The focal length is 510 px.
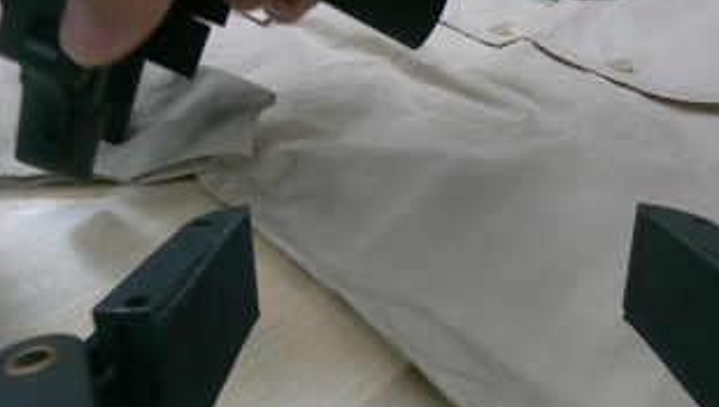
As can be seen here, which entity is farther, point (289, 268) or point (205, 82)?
point (205, 82)

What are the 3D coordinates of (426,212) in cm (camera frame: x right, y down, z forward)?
(2.5, 0.3, 18.4)

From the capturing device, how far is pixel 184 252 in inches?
3.28

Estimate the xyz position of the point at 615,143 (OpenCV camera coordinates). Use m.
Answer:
(0.110, -0.026, 0.208)

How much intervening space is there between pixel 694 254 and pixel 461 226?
0.339 feet

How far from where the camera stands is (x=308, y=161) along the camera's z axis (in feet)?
0.69

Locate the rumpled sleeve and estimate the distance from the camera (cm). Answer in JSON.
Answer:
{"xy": [157, 126], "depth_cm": 21.8}

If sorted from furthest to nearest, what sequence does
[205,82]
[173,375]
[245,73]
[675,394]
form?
1. [245,73]
2. [205,82]
3. [675,394]
4. [173,375]

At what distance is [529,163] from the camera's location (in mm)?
201

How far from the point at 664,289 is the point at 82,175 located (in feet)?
0.60

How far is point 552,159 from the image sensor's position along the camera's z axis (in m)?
0.20

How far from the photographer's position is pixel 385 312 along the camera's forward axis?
0.502 ft

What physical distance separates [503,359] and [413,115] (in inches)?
5.05

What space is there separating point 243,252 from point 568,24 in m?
0.28

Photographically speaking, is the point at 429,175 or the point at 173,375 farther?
the point at 429,175

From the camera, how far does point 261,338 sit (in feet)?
0.49

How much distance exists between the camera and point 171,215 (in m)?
0.19

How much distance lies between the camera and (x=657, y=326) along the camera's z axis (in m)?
0.09
